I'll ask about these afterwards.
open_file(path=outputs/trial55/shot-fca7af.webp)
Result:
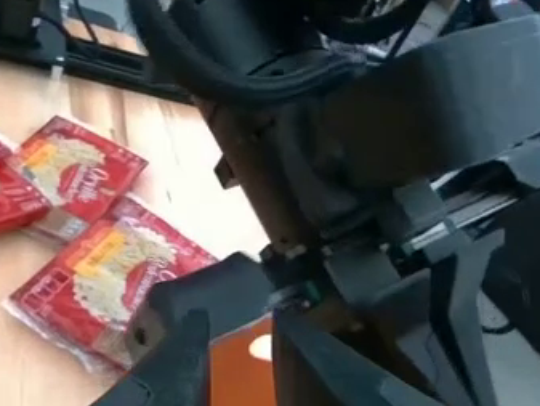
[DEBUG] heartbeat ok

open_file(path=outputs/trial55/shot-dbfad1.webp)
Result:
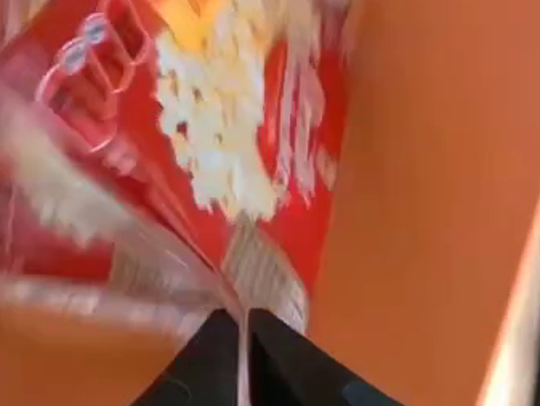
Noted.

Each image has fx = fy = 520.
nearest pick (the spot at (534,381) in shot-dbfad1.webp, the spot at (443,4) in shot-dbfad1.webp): The spot at (443,4) in shot-dbfad1.webp.
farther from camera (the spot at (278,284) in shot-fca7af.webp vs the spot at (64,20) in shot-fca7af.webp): The spot at (64,20) in shot-fca7af.webp.
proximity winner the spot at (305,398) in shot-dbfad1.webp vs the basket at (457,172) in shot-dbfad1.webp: The spot at (305,398) in shot-dbfad1.webp.
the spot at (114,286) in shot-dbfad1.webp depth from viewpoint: 9 in.
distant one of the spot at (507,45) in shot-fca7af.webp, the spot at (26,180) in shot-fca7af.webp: The spot at (26,180) in shot-fca7af.webp.
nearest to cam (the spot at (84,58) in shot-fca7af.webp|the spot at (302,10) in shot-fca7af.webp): The spot at (302,10) in shot-fca7af.webp.
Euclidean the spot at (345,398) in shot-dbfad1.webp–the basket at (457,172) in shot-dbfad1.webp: 5 in.
